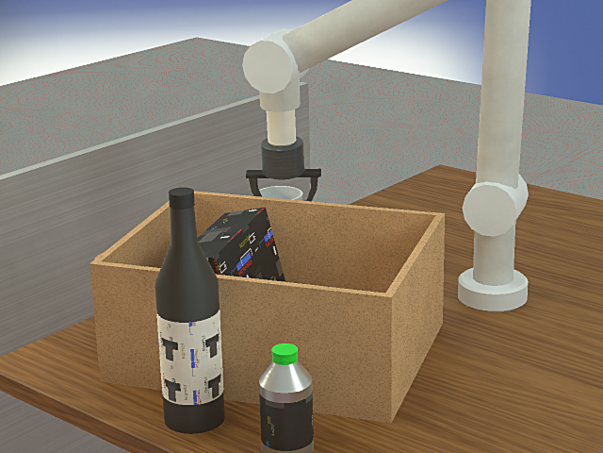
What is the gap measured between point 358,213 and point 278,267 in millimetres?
138

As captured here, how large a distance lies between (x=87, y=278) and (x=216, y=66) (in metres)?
5.056

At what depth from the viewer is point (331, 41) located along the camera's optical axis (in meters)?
1.786

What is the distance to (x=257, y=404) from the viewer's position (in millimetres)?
1589

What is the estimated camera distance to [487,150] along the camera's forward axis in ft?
5.814

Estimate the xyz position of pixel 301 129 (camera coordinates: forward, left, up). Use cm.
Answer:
(270.1, -0.1, 21.0)

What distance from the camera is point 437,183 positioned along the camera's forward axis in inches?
94.13

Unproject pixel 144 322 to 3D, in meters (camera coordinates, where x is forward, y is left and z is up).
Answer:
(1.601, 0.202, -0.123)

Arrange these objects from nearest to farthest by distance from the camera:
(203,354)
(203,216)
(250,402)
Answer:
1. (203,354)
2. (250,402)
3. (203,216)

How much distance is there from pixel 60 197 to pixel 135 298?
0.676 metres

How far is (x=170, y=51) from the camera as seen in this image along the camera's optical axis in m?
7.660

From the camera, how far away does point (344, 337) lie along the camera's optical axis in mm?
1516

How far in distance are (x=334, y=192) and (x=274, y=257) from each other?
335.3 cm

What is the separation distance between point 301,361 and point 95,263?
29.5 cm

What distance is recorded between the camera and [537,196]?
90.84 inches

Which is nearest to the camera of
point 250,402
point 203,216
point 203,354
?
point 203,354

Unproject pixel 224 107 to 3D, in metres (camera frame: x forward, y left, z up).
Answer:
(2.514, 0.155, 0.241)

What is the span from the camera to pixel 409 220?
1.752 metres

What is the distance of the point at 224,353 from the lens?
1.579 metres

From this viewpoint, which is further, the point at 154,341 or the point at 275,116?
the point at 275,116

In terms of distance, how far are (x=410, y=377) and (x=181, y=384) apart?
311mm
